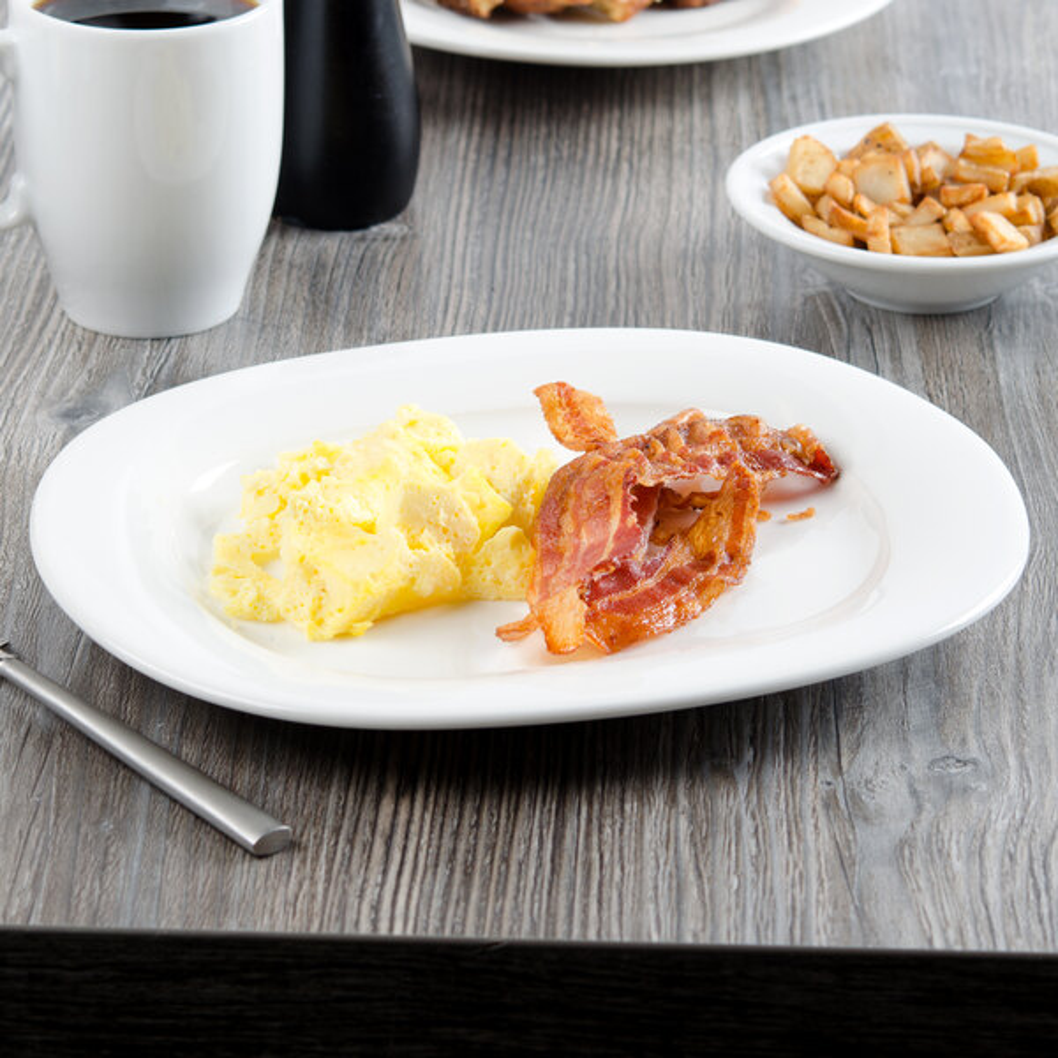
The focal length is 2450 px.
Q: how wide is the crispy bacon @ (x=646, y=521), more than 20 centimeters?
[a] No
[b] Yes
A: [a] No
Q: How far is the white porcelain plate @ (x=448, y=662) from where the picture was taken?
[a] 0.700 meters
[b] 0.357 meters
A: [a] 0.700 meters
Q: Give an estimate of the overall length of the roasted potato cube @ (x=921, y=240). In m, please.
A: 0.022 meters.
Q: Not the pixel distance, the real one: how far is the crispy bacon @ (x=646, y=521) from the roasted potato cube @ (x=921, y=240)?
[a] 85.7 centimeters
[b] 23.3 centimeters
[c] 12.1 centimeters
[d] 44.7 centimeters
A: [b] 23.3 centimeters
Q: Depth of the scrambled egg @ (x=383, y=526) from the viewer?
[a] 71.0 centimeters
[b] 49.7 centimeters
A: [a] 71.0 centimeters
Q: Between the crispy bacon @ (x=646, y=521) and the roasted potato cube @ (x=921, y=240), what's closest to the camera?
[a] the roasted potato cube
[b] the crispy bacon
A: [b] the crispy bacon
